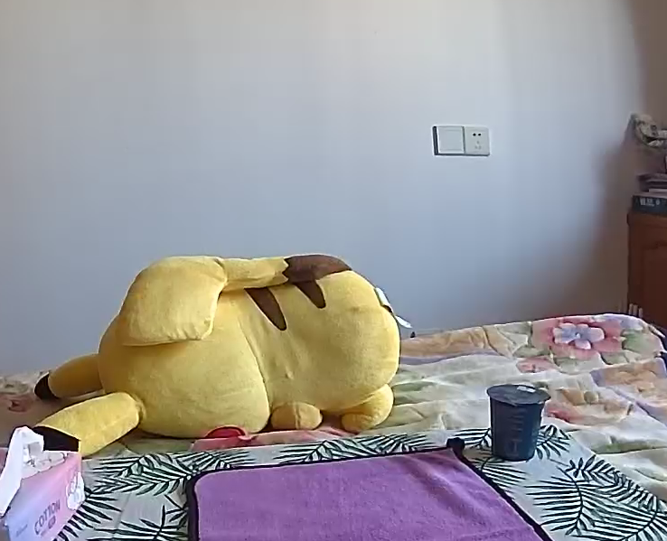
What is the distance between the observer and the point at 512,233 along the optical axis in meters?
1.949

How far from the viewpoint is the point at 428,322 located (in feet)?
6.342

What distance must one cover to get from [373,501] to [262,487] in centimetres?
10.7

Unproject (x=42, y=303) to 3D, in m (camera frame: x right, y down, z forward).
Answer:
(-0.789, 0.071, 1.723)

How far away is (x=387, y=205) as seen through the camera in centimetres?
187.2

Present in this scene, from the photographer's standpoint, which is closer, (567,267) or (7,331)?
(7,331)

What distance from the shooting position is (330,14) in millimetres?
1788

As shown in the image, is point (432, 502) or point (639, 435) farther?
point (639, 435)

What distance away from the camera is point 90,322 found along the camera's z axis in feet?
5.755

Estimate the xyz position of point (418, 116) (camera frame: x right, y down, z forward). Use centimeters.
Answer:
(24.7, -43.9, 186.3)

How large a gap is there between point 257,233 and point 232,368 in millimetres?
1057

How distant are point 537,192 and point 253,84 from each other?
870 mm

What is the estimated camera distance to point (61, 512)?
19.61 inches

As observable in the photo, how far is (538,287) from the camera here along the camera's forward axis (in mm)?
1983

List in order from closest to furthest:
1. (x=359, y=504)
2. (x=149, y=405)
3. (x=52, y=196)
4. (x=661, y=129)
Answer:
(x=359, y=504)
(x=149, y=405)
(x=52, y=196)
(x=661, y=129)

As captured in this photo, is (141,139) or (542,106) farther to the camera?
(542,106)

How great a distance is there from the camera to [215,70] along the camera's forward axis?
174.6 cm

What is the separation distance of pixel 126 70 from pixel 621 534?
5.321ft

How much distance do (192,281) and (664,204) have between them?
1585 mm

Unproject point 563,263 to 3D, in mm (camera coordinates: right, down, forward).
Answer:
(706, -44, 1988)

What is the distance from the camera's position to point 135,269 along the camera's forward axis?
176.2 centimetres

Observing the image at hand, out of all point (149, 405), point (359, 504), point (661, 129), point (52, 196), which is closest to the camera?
point (359, 504)

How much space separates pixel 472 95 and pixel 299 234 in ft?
2.138
